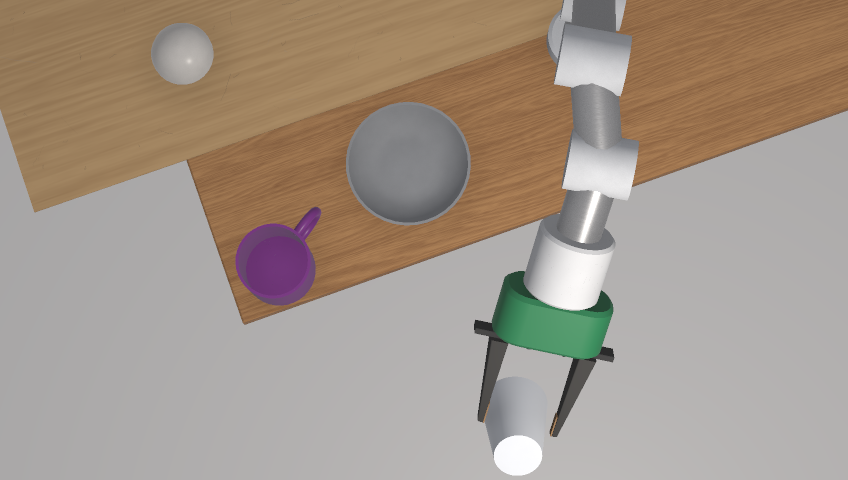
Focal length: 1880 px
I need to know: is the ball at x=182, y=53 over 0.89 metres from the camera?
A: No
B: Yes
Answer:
B
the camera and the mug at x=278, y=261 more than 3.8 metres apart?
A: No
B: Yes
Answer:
A
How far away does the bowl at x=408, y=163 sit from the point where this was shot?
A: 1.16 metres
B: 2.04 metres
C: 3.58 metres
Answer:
B
